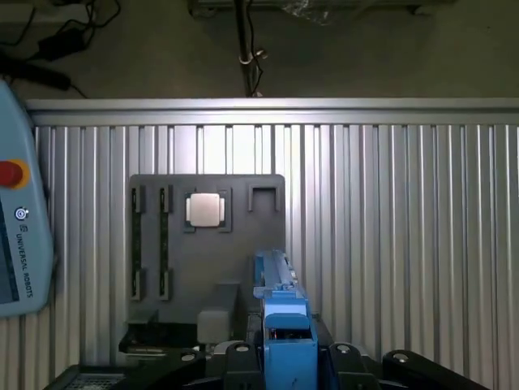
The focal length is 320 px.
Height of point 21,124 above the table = 4.4 centimeters
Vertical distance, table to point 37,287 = 3.2 centimeters
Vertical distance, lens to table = 42.8 centimeters
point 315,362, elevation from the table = 31.8 centimeters
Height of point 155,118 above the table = 0.0 centimeters
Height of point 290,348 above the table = 31.8 centimeters
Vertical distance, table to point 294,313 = 30.9 centimeters
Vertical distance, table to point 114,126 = 0.0 centimeters
